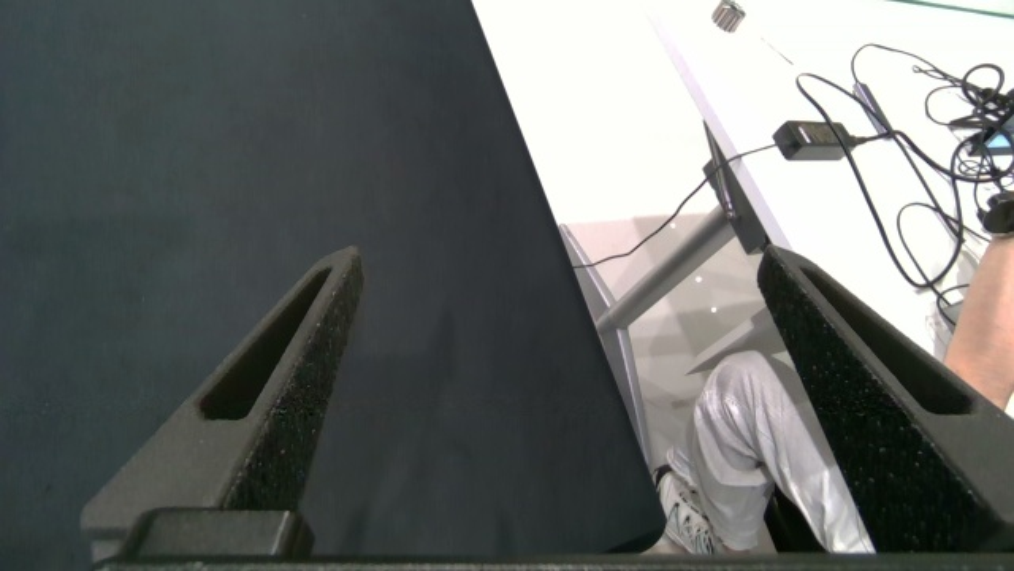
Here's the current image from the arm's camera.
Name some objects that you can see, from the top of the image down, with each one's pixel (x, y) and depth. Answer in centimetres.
- black cable: [979, 99], 100.3 cm
- black power adapter: [797, 140], 70.4 cm
- white sneaker: [686, 524], 104.1 cm

